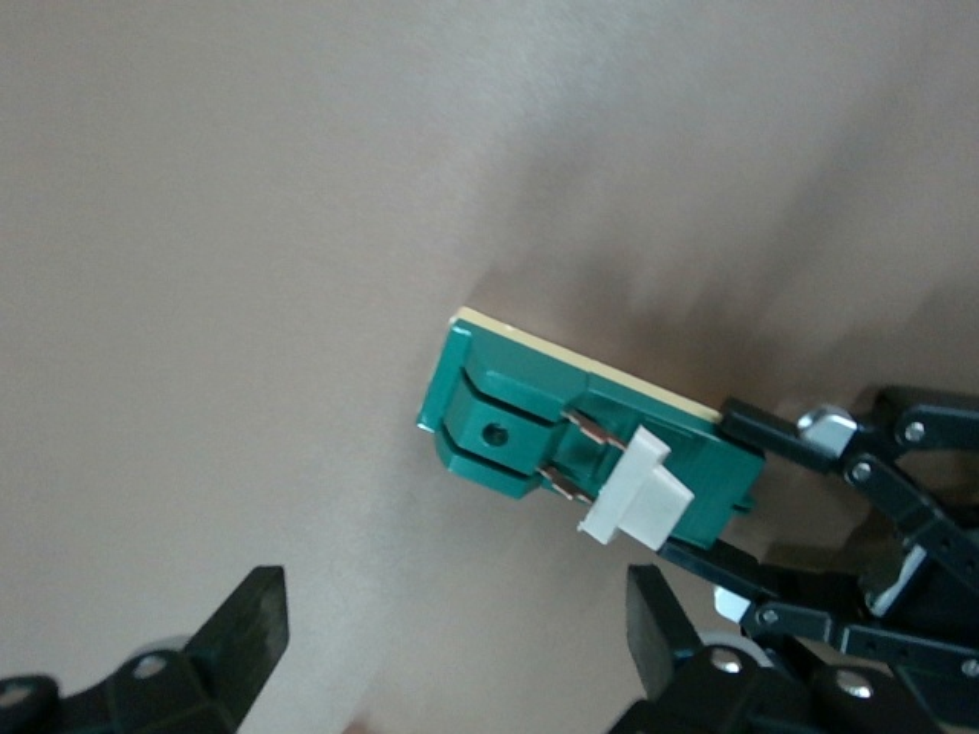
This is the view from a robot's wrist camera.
1. What is the length of the small narrow dark-green load switch at its widest or tallest, whichever is longer? Answer in cm.
11.8
